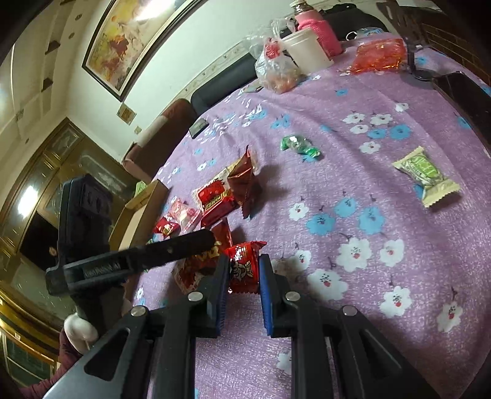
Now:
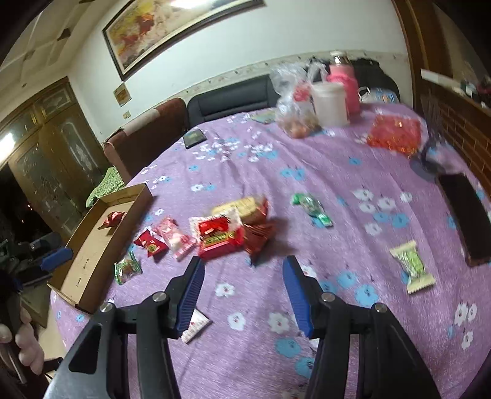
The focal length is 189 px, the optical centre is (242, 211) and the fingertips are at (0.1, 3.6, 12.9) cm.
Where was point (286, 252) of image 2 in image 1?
[278, 196]
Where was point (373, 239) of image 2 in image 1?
[372, 157]
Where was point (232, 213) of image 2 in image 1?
[224, 174]
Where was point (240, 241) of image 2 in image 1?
[232, 197]
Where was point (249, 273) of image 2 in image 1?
[245, 226]
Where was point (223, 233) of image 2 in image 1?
[219, 195]
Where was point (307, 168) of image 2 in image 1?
[292, 112]
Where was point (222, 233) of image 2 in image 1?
[218, 195]
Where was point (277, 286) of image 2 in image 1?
[269, 231]
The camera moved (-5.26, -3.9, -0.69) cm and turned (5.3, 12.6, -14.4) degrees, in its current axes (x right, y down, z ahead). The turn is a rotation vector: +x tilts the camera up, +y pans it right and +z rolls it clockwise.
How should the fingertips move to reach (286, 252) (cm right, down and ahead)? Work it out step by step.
In image 1: (278, 196)
Lens distortion: small
With the camera's turn undone = (278, 196) rotated by (-5.3, -12.6, 14.4) degrees = (237, 218)
Disparity in x = 237 - 286 = -49 px
Pixels from centre = 237 - 242 = -5 px
Depth = (focal length · move right - pixels from centre · move ahead) / disparity = (189 · (-5.26) - (-5) · (-0.69)) / (-49) = (-994.14 - 3.45) / (-49) = -997.59 / (-49) = 20.4 cm
Right of the camera ≈ 4.9 cm
Down from the camera ≈ 4.6 cm
Offset = (right, down, depth) - fingertips = (4.9, 4.6, 20.4) - (0.1, 3.6, 12.9) = (4.8, 1.0, 7.5) cm
Would the fingertips close on that exact spot? no
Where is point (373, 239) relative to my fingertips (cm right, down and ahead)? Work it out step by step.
In image 1: (372, 157)
Lens distortion: too large to triangulate
Estimated depth ≈ 16.7 cm
Right of the camera ≈ 14.2 cm
Down from the camera ≈ 3.0 cm
Offset = (right, down, depth) - fingertips = (14.2, 3.0, 16.7) - (0.1, 3.6, 12.9) = (14.1, -0.6, 3.8) cm
Would the fingertips close on that exact spot? no
